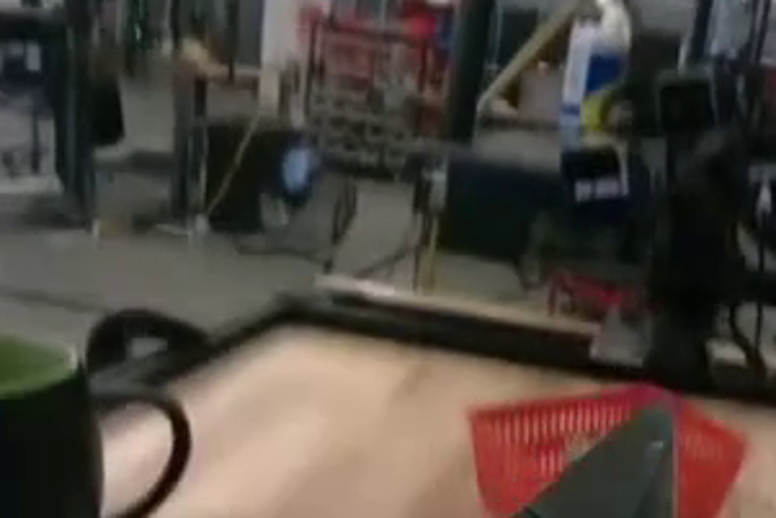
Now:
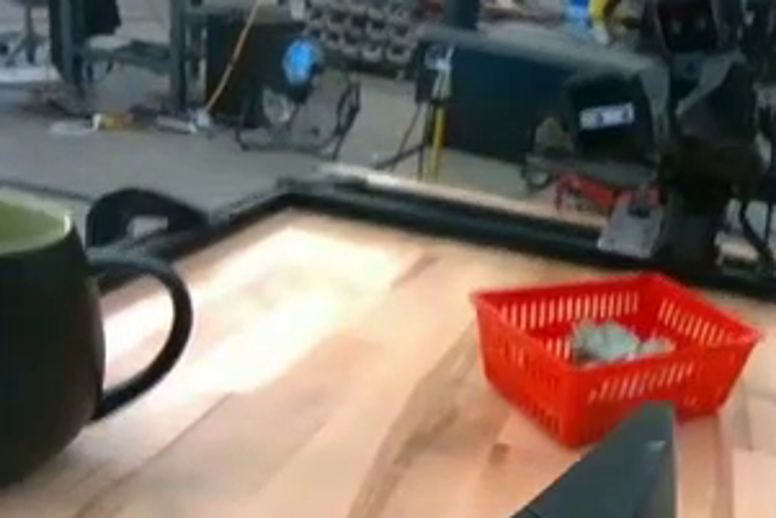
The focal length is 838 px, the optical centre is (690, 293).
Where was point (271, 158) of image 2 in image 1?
[269, 262]
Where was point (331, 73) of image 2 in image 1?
[329, 178]
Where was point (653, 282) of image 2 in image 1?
[645, 391]
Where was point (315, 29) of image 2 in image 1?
[314, 136]
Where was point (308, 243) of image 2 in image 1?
[304, 360]
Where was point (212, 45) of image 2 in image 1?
[213, 154]
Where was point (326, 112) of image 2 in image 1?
[323, 216]
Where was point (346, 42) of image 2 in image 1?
[344, 148]
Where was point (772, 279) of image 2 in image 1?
[763, 385]
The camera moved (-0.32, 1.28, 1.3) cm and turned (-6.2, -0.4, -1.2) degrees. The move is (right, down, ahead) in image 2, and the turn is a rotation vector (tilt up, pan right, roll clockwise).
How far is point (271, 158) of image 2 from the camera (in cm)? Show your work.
Same point in image 1: (269, 262)
Lens distortion: small
Without the rotation = (269, 262) rotated by (6.2, 0.4, 1.2) degrees = (274, 162)
Disparity in y = 162 - 158 = 4 px, too small to triangulate
Estimated depth ≈ 320.3 cm
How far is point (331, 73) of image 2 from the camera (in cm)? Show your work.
Same point in image 1: (329, 178)
Lens distortion: small
Without the rotation = (329, 178) rotated by (6.2, 0.4, 1.2) degrees = (332, 77)
Disparity in y = 77 - 73 = 4 px, too small to triangulate
Estimated depth ≈ 367.3 cm
